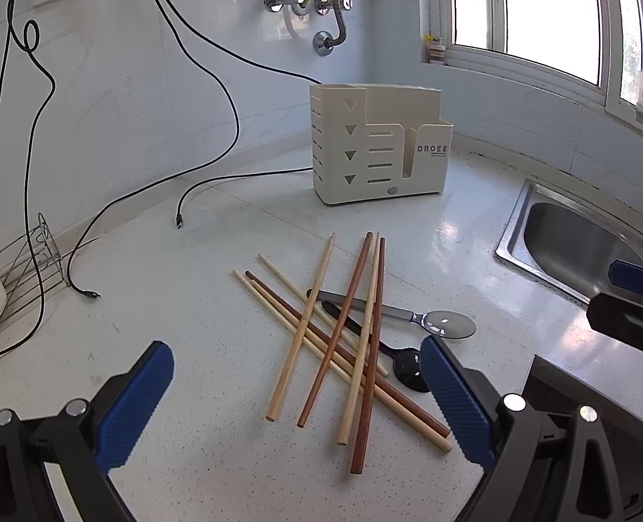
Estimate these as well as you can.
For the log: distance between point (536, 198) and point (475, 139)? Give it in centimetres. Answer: roughly 24.2 centimeters
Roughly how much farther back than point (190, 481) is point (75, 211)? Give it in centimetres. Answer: roughly 20.2 centimeters
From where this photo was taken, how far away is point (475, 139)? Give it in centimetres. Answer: roughly 66.1 centimeters
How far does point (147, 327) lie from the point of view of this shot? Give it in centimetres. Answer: roughly 25.9 centimeters
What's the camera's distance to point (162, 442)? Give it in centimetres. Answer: roughly 17.2 centimeters
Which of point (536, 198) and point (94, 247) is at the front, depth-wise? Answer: point (94, 247)
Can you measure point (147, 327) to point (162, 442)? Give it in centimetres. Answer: roughly 12.4 centimeters
